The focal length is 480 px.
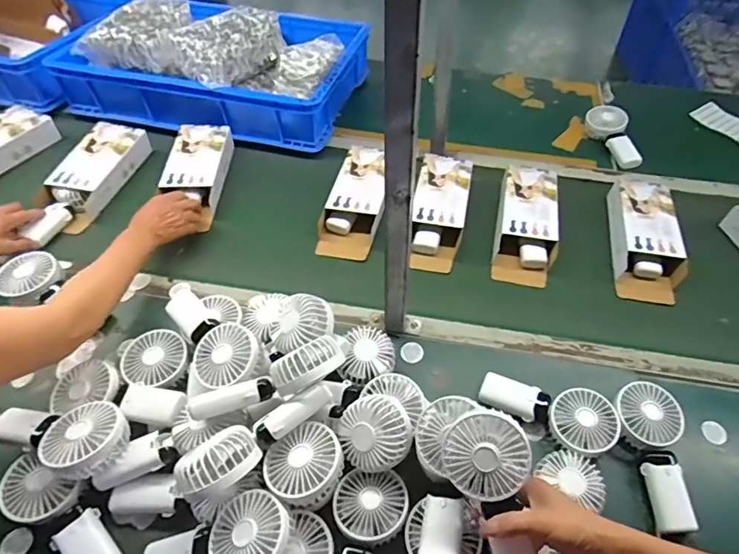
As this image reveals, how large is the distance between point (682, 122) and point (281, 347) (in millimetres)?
1008

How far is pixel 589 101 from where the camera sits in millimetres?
1119

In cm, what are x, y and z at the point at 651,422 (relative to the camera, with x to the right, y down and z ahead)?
(36.7, 19.0, 60.0)

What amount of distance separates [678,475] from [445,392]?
0.309 meters

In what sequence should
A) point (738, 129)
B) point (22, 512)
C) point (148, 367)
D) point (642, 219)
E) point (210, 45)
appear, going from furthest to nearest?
point (738, 129) > point (210, 45) > point (642, 219) > point (148, 367) > point (22, 512)

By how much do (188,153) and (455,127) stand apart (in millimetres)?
644

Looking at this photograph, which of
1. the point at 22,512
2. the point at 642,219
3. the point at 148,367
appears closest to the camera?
the point at 22,512

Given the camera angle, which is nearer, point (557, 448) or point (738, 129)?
point (557, 448)

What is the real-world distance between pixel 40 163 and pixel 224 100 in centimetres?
42.4

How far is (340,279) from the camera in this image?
0.857 metres

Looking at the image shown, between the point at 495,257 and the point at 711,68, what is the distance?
1708mm

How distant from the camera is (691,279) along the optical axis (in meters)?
0.770

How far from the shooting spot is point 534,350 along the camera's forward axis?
0.719 m

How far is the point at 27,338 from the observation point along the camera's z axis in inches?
23.44

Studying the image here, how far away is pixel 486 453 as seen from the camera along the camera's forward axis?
471 millimetres

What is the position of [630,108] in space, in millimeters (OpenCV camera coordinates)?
(624, -403, 1107)

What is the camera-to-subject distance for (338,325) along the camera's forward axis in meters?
0.765

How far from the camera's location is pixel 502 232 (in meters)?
0.820

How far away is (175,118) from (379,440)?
0.810 meters

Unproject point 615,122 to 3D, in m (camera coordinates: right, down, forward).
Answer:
(0.538, -0.337, 1.014)

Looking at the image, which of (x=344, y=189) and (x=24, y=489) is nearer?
(x=24, y=489)

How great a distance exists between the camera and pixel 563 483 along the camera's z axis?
561 millimetres
